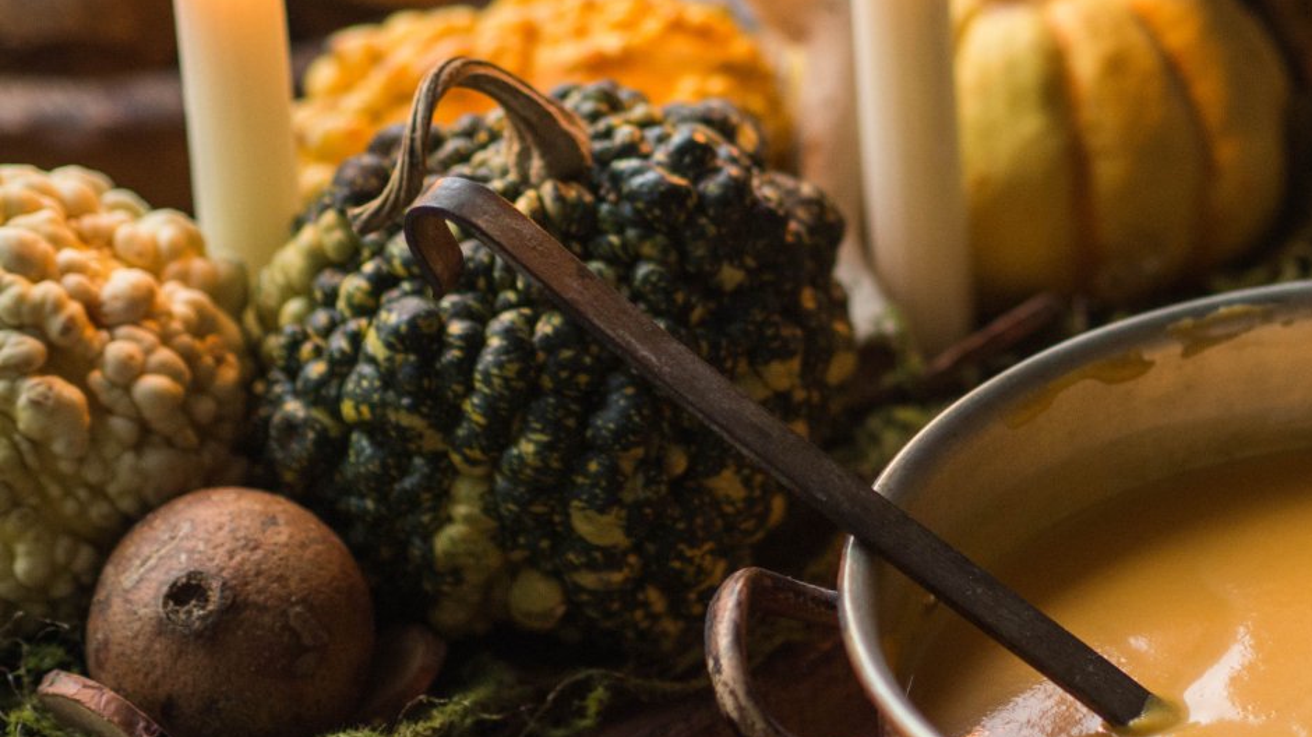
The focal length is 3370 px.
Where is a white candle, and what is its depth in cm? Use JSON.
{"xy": [230, 42], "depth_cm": 70.7}
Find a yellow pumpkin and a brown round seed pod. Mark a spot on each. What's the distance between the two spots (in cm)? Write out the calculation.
Yellow pumpkin: pixel (1106, 113), depth ~ 79.9 cm
Brown round seed pod: pixel (233, 624), depth ~ 65.0 cm
Difference in the image plane ~ 20.7 cm
Depth difference = 79.9 - 65.0 = 14.9 cm
Distance = sqrt(difference in the image plane**2 + depth difference**2) = sqrt(20.7**2 + 14.9**2) = 25.5 cm
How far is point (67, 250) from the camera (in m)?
0.681
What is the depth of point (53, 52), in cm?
92.1
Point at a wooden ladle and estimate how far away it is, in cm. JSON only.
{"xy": [765, 440], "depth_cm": 60.7}
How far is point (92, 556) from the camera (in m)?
0.681
